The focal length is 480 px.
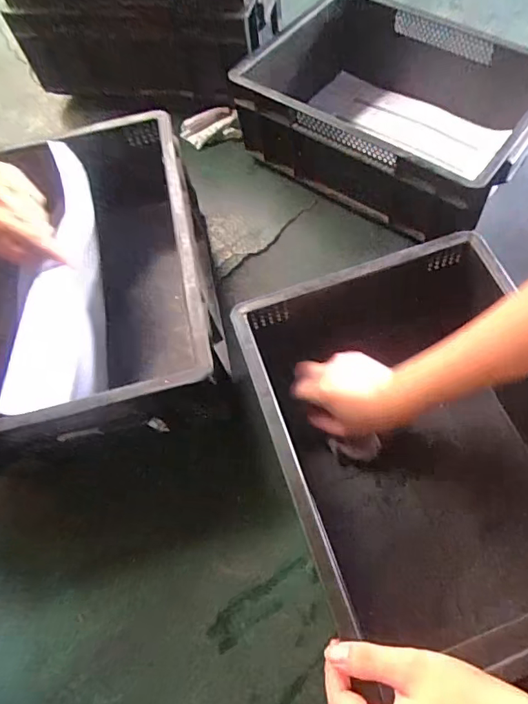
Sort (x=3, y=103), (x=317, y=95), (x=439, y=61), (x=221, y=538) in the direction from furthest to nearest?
(x=3, y=103) > (x=317, y=95) > (x=439, y=61) > (x=221, y=538)

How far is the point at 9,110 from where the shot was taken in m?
0.845

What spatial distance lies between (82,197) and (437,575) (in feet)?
1.640

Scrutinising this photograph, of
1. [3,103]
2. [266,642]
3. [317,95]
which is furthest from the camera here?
[3,103]

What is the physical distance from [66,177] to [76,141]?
0.063m

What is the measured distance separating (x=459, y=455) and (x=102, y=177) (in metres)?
0.486

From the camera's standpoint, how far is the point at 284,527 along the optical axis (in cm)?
44.9

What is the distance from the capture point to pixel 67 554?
1.588 feet

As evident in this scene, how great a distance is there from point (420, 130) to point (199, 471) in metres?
0.533

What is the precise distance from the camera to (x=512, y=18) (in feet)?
2.571

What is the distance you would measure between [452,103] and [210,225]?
38.7 centimetres

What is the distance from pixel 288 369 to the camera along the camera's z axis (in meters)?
0.518

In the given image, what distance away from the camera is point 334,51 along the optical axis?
2.246ft

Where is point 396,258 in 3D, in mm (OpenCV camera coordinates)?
(124, -84, 437)

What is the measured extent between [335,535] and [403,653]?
0.547ft

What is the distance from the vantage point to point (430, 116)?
0.665 meters

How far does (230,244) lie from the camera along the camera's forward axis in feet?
2.044

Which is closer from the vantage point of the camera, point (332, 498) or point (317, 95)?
point (332, 498)

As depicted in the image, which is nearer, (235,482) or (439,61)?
(235,482)

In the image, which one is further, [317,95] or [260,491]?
[317,95]

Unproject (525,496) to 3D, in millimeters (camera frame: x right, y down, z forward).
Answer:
(253, 141, 430)

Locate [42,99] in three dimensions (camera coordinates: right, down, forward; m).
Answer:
(-0.323, -0.374, 0.788)

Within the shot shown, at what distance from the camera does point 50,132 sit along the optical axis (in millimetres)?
784
